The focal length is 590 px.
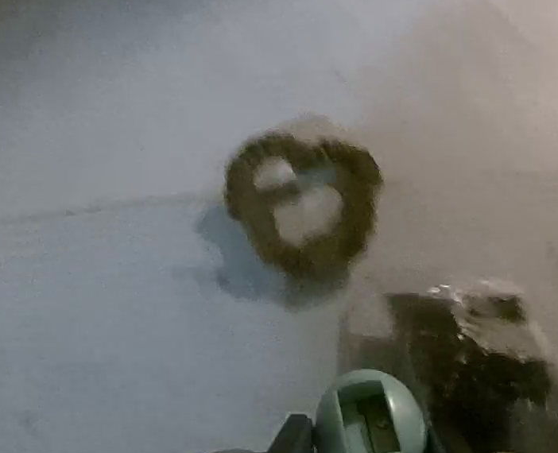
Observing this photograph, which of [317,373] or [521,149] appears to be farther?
[521,149]

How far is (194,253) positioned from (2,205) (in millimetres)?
79

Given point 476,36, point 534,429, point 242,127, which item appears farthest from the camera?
point 476,36

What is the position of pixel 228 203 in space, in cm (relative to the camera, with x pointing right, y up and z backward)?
(-2.0, 0.9, -23.2)

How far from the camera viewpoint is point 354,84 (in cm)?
31.1

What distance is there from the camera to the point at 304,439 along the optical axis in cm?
12.6

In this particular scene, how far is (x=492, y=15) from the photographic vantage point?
400 millimetres

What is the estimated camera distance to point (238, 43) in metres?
0.327

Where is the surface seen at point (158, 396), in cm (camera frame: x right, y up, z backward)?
(-3.7, -4.9, -17.0)

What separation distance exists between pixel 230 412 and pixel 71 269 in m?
0.075

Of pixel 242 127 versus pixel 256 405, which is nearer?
pixel 256 405

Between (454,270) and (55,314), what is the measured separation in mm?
148

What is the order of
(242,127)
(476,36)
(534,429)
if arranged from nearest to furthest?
(534,429) → (242,127) → (476,36)

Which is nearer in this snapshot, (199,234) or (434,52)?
(199,234)

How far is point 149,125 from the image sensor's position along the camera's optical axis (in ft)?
0.855

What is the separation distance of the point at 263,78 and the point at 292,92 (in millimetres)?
18

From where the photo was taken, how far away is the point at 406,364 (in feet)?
0.625

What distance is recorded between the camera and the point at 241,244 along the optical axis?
0.220 meters

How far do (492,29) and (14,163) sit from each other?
1.051 ft

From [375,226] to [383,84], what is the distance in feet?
0.367

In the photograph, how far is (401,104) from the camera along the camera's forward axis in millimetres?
302

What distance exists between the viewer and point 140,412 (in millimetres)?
165

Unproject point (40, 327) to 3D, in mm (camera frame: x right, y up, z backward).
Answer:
(-78, -30, -179)
